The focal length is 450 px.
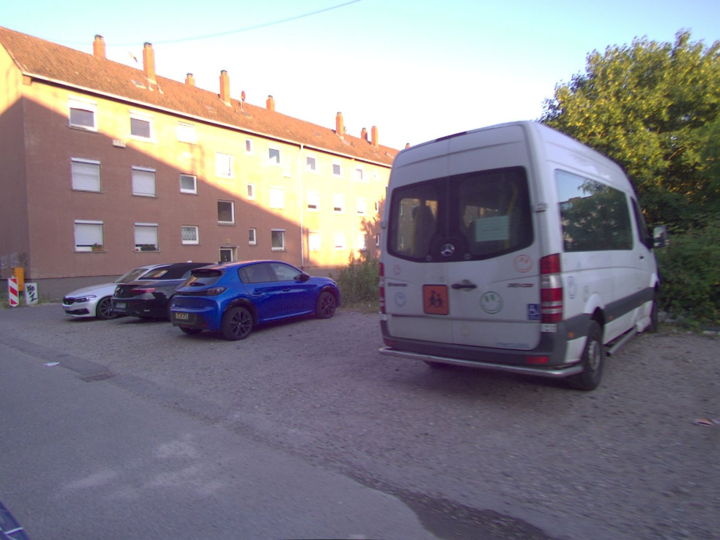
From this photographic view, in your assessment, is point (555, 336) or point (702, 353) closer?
point (555, 336)

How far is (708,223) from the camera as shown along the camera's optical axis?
9660 millimetres

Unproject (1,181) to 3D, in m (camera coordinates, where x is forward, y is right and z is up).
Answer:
(20.28, -16.99, 4.09)

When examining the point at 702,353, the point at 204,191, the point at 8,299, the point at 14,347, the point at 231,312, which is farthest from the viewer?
the point at 204,191

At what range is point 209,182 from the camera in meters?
25.4

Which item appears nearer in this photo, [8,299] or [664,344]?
[664,344]

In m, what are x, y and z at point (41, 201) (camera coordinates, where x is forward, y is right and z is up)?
(18.55, -13.74, 2.88)

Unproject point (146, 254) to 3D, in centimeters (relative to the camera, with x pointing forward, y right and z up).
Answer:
(2226, -1087, 75)

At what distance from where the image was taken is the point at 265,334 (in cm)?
892

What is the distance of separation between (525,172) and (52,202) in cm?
2115

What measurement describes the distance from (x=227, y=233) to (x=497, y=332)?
24.1m

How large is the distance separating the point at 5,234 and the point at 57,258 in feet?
12.3

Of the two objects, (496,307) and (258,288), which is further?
(258,288)

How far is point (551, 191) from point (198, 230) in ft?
77.1

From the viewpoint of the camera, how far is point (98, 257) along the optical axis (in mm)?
20388

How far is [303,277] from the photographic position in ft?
32.0

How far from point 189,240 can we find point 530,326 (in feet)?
77.0

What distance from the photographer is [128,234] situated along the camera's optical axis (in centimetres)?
2155

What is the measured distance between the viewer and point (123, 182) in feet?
70.5

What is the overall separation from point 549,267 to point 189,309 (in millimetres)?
6516

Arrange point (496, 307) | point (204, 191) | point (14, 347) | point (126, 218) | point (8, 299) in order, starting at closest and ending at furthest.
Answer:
point (496, 307) < point (14, 347) < point (8, 299) < point (126, 218) < point (204, 191)

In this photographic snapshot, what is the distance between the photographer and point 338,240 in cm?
3472

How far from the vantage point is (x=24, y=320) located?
13620mm
